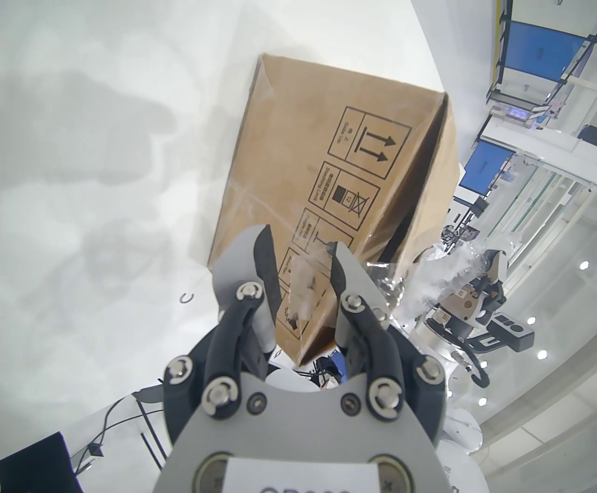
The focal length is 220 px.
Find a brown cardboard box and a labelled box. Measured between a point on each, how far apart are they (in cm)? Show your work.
Brown cardboard box: pixel (351, 158), depth ≈ 15.3 cm
Labelled box: pixel (338, 192), depth ≈ 16.2 cm
Gap across the image ≈ 2.3 cm
Depth gap = 16.2 − 15.3 = 0.9 cm
Straight-line distance = √(gap across the image² + depth gap²) = √(2.3² + 0.9²) = 2.5 cm
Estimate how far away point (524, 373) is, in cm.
462.2
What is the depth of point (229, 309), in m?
0.082
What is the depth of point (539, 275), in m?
4.698
